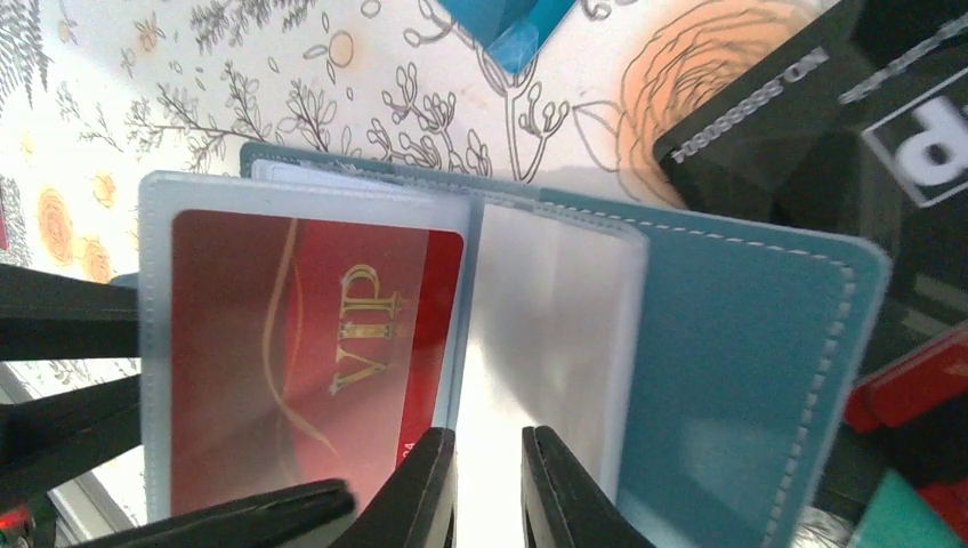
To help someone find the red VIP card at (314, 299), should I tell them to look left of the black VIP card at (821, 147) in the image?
yes

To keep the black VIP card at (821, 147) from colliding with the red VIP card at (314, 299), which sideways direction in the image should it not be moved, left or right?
left

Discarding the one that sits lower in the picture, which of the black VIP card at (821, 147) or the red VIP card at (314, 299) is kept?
the black VIP card

